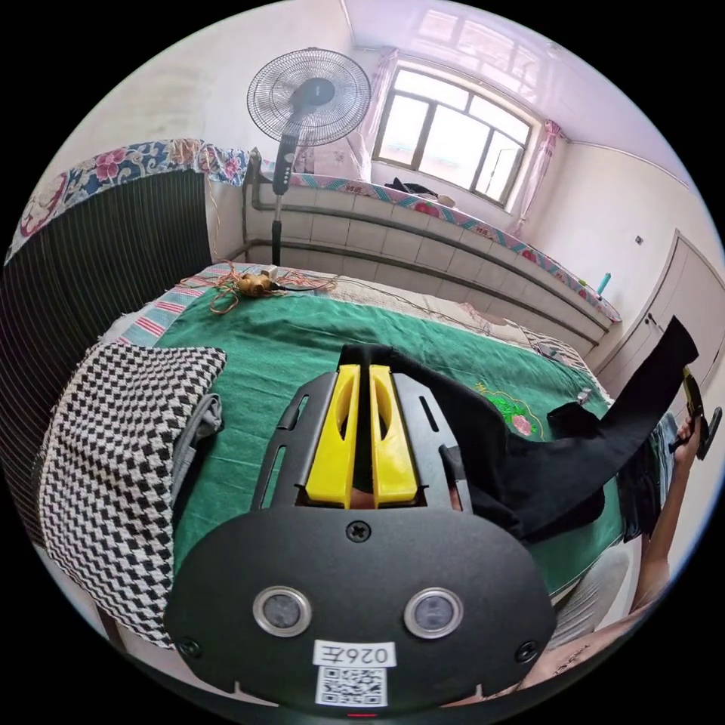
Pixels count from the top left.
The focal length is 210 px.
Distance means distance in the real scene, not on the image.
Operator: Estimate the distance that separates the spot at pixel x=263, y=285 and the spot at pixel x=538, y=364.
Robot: 0.949 meters
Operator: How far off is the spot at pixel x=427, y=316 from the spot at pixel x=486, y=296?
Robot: 1.017 meters
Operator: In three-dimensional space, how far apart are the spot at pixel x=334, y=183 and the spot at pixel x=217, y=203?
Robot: 0.629 meters
